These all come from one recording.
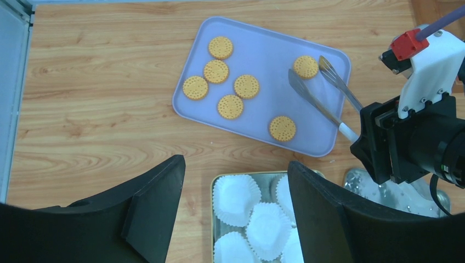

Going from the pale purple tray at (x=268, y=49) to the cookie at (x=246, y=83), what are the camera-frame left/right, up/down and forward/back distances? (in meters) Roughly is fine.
0.05 m left, 0.07 m down and 0.03 m back.

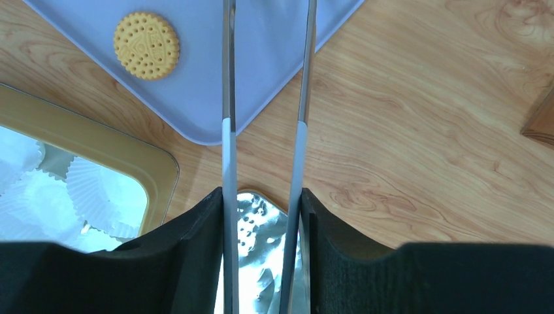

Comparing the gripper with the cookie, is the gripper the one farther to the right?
Yes.

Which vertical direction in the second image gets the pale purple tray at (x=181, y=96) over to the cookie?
Up.

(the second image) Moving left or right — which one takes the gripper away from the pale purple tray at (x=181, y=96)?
Right.

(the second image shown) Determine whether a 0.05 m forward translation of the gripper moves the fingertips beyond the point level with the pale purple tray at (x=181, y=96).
No.

